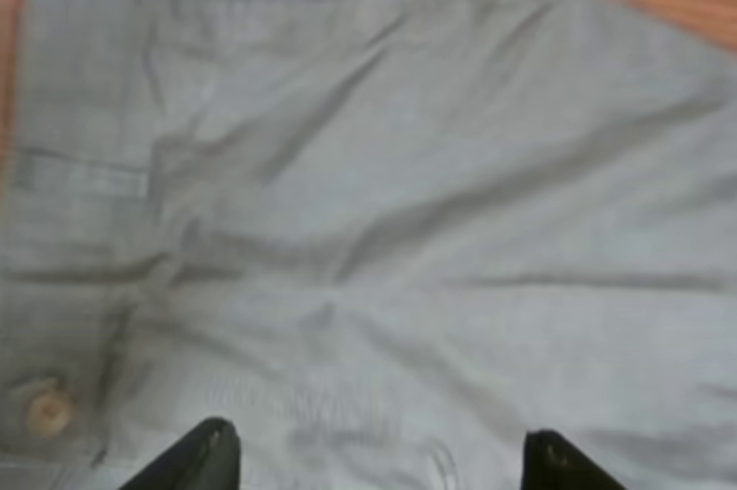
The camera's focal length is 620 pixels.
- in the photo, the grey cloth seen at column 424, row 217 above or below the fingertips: Above.
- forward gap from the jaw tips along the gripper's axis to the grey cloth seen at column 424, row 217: 20.1 cm.
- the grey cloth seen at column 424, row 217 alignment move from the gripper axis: Right: 1.9 cm, then down: 5.4 cm.
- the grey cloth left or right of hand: Right.
